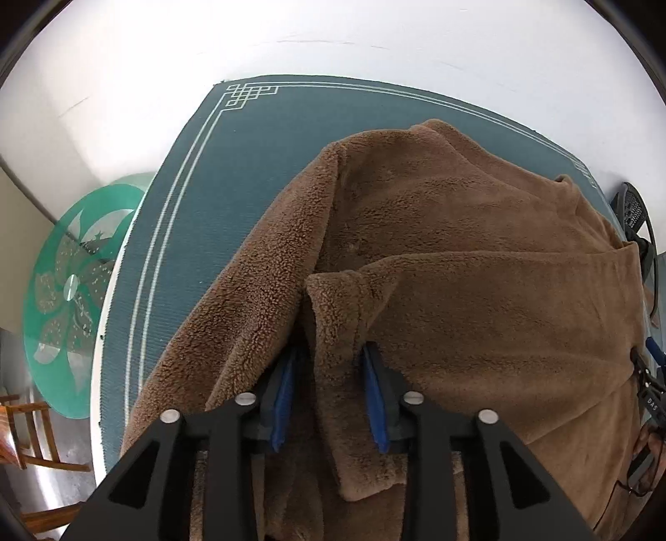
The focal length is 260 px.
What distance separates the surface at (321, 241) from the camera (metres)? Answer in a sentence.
From the lens, the surface at (321, 241) is about 0.129 m away.

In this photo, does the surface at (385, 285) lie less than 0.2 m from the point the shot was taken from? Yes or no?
Yes.

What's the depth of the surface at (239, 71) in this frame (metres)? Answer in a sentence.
Seen from the camera, the surface at (239, 71) lies at a depth of 0.288 m.

